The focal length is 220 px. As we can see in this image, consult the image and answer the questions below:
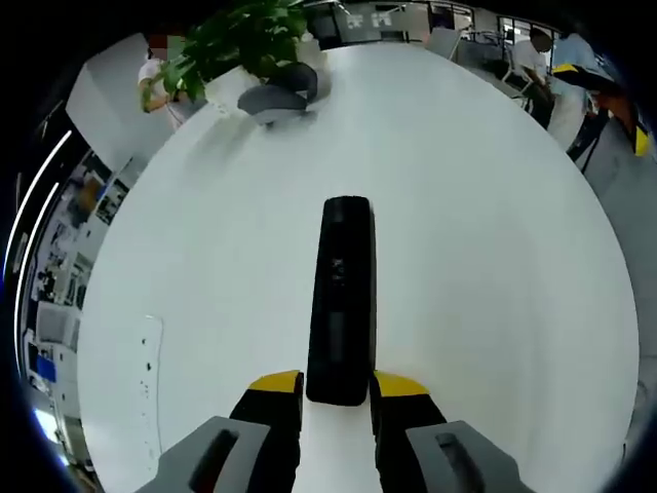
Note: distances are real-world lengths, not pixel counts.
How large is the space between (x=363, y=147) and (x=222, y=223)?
178 mm

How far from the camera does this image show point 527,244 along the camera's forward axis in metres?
0.132

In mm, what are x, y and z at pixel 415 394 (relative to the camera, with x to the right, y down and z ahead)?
(32, 55, 76)

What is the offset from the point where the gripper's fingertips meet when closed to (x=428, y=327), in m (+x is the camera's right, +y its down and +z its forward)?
(0.059, -0.011, 0.003)

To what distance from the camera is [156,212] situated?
28.0cm

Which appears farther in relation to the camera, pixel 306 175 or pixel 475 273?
pixel 306 175

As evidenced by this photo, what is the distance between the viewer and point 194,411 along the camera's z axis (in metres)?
0.126

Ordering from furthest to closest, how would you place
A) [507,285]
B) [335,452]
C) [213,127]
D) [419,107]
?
[213,127], [419,107], [507,285], [335,452]

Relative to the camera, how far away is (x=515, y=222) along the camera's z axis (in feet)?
0.468

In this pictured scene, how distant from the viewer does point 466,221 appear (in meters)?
0.153

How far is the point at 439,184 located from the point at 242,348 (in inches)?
8.55

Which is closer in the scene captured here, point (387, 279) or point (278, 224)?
point (387, 279)

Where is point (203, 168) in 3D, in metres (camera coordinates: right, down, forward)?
(-0.233, -0.164, 0.290)

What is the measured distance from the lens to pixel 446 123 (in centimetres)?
21.7

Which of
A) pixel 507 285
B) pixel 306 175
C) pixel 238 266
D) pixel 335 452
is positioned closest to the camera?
pixel 335 452

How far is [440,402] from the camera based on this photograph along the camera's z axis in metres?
0.105

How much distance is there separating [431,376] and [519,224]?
14.9cm

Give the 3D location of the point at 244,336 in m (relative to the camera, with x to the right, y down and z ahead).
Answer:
(-0.073, 0.055, 0.149)

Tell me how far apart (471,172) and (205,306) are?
28.7 cm

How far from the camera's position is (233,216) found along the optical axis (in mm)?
210

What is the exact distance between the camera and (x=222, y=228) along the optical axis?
0.678ft

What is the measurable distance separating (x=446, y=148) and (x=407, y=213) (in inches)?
4.36

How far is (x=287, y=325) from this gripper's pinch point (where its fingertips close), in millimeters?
42

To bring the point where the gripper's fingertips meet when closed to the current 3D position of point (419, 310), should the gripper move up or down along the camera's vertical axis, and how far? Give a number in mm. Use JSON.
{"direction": "up", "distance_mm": 21}

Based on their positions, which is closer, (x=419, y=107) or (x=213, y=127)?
(x=419, y=107)

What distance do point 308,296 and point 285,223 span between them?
74 mm

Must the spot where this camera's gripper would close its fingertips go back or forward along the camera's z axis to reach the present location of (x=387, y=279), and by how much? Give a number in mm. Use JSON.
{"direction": "forward", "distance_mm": 23}
